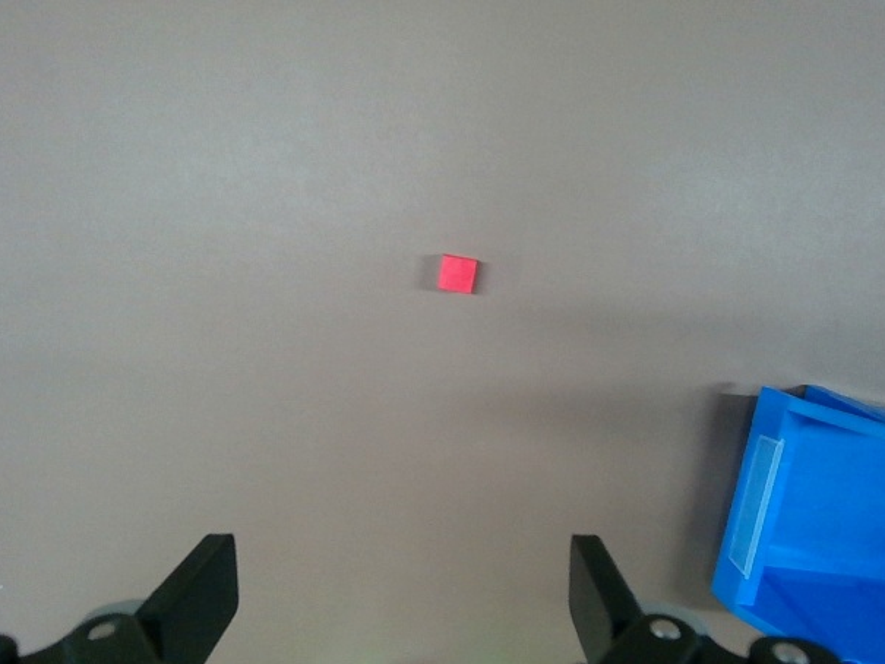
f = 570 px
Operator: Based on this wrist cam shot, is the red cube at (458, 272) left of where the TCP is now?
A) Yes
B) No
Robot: B
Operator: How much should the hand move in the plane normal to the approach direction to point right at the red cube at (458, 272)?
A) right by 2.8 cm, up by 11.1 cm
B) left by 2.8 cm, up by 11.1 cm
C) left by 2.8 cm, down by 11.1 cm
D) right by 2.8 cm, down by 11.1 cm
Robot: A
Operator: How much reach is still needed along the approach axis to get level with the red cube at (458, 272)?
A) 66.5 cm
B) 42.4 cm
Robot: B
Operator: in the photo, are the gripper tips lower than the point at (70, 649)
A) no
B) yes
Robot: A
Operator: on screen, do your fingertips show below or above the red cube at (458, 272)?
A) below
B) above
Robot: A
